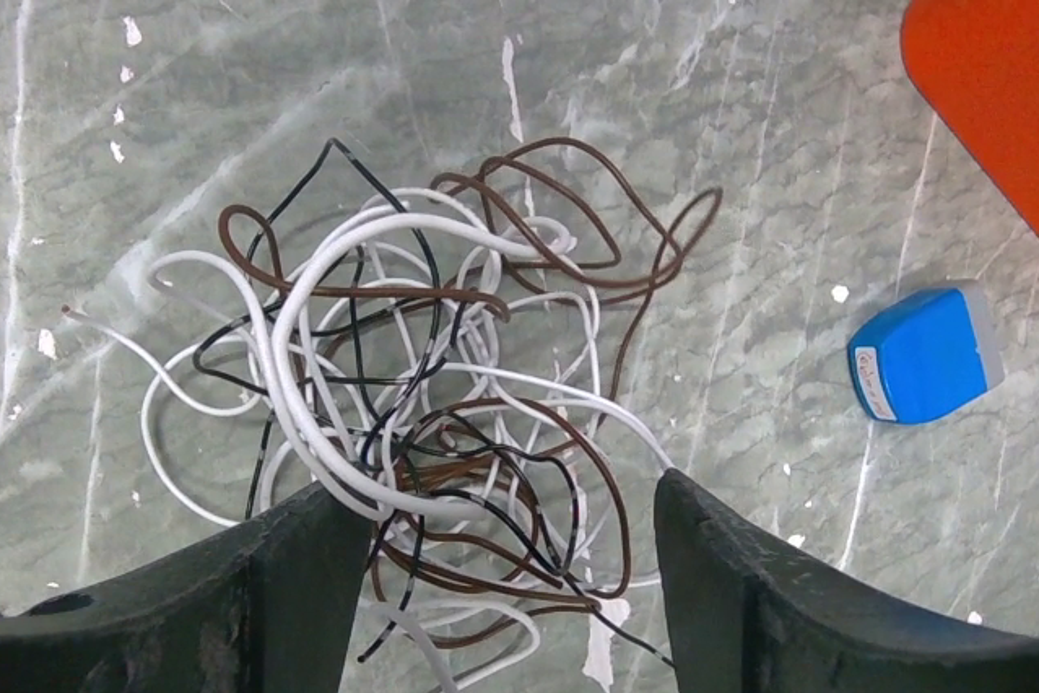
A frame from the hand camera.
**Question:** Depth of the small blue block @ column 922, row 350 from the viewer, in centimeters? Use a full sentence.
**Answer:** The small blue block @ column 922, row 350 appears at a camera distance of 25.1cm.

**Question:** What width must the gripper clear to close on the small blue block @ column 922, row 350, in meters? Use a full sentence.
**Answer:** A grasp on the small blue block @ column 922, row 350 requires a jaw opening of about 0.056m.

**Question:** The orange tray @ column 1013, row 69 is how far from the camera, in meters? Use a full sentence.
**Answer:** From the viewpoint of this photo, the orange tray @ column 1013, row 69 is 0.236m away.

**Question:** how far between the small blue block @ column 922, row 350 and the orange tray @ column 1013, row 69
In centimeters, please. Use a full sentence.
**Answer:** The Euclidean distance from the small blue block @ column 922, row 350 to the orange tray @ column 1013, row 69 measures 9.9cm.

